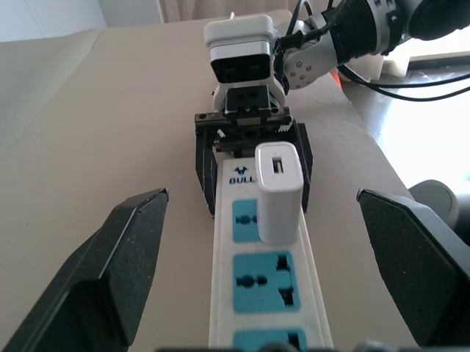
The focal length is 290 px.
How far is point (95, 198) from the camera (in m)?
0.286
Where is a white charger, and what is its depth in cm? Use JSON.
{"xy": [278, 191], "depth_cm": 13.3}
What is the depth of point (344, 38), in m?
0.279
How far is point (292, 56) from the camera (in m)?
0.285
